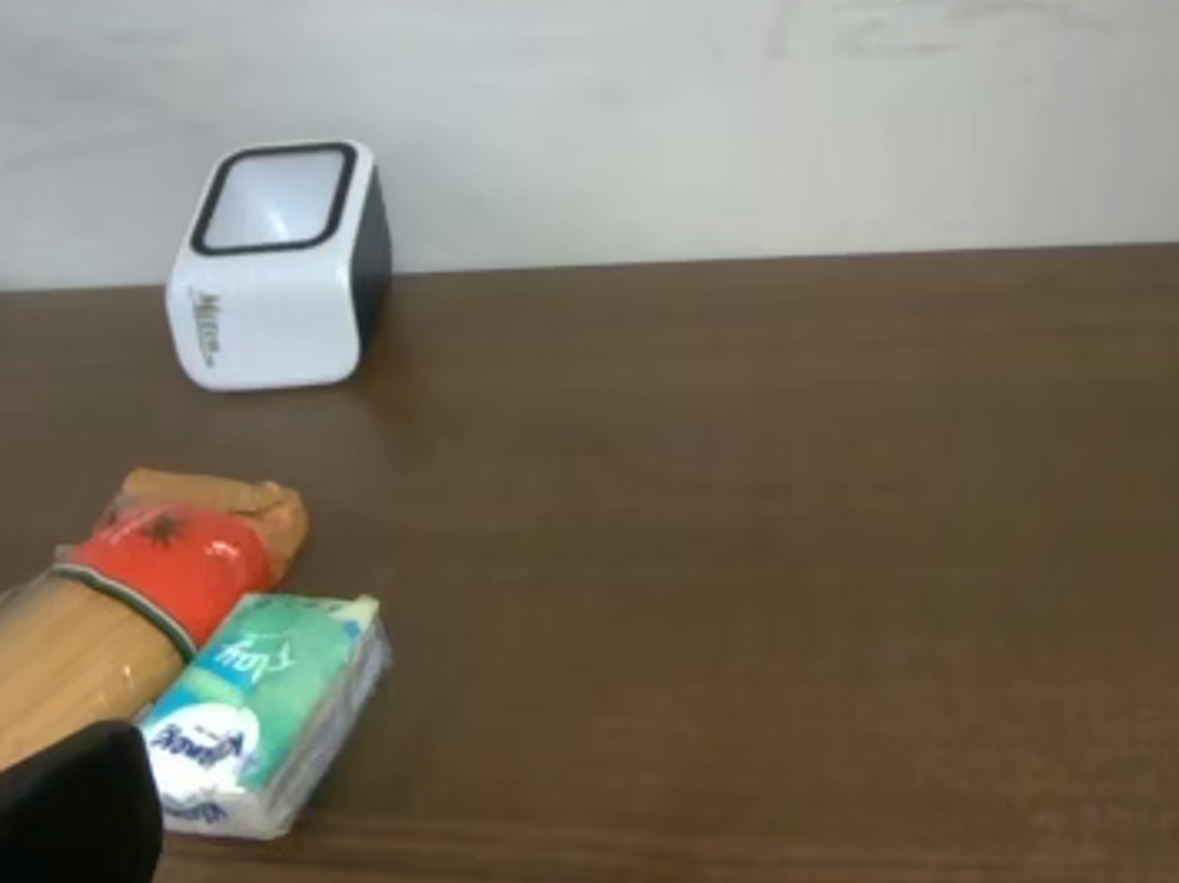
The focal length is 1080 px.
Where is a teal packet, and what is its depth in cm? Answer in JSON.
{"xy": [247, 725], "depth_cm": 29.9}
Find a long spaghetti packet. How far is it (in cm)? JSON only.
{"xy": [71, 652], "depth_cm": 32.6}
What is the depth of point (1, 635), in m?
0.332
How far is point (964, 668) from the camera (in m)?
0.337
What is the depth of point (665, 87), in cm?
58.8
